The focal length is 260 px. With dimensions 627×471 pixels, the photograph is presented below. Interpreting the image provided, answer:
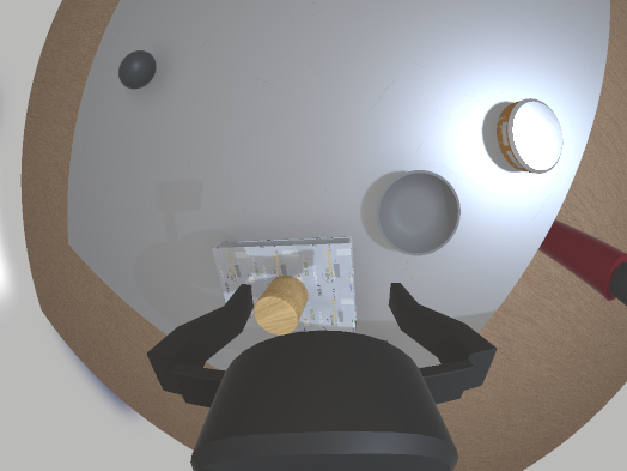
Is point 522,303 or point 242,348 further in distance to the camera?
point 522,303

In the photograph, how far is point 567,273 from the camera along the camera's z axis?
3.316 ft

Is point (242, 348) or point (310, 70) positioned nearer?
point (310, 70)

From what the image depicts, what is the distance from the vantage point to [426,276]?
0.29 metres

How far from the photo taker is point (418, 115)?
9.46 inches

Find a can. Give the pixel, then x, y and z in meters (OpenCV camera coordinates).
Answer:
(529,136), at (0.226, -0.106, 0.186)

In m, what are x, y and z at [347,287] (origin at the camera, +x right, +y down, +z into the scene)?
(0.039, 0.059, 0.289)

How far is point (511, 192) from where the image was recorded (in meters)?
0.24

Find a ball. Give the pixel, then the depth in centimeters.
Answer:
(137, 70), 23.7 centimeters

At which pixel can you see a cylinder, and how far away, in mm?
(281, 305), 251 mm

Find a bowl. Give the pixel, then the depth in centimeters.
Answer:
[418,212], 26.8 centimeters

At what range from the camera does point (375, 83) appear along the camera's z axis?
9.42 inches

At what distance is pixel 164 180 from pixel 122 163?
11.2 centimetres

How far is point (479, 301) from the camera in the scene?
0.935ft

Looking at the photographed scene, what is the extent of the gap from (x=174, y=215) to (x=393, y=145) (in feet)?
1.02

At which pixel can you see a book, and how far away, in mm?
(302, 264), 292 mm

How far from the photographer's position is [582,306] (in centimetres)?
102.7

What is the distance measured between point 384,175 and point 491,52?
0.21 metres

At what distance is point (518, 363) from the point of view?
1.25m

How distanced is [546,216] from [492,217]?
90 mm

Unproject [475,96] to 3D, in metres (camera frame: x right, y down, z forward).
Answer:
(0.180, -0.158, 0.217)

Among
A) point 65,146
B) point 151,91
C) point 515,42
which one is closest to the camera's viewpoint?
point 515,42
